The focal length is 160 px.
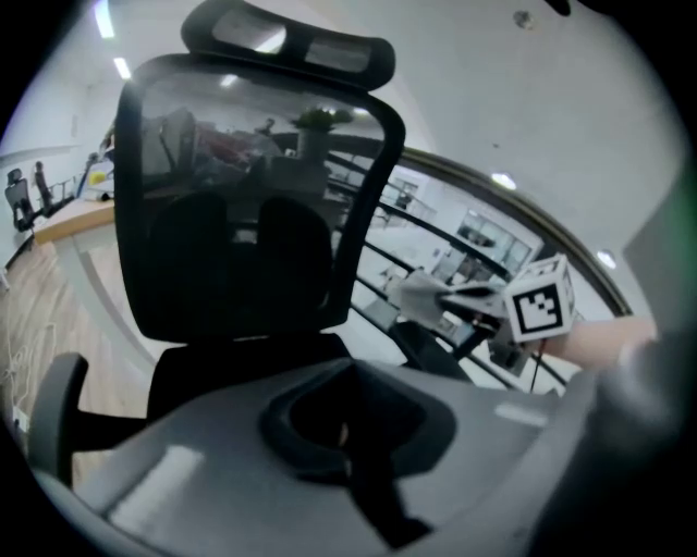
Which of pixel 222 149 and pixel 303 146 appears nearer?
pixel 222 149

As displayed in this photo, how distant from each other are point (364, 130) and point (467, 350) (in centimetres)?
78.8

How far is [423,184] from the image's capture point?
3947mm

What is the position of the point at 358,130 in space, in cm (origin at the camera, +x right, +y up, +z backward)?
(1.7, 27.2, -23.4)

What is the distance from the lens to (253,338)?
36.0 centimetres

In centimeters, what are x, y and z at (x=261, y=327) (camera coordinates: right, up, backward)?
(-18.6, -10.2, -31.5)

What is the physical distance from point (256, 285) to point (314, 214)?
0.161 meters

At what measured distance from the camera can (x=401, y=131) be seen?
0.259m

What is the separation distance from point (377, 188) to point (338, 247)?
0.463 ft

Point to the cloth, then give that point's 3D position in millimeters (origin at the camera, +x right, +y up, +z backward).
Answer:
(419, 295), at (129, -29, -287)

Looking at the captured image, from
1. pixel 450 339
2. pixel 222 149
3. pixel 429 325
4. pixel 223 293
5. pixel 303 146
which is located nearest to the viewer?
pixel 222 149

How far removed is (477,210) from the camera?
164.39 inches

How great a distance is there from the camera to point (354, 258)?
33.3 centimetres

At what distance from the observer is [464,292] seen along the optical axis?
24.4 cm

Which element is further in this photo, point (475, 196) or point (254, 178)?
point (475, 196)

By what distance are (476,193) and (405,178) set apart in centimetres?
472.2

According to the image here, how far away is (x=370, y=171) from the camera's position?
28.0 centimetres

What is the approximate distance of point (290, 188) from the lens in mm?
232
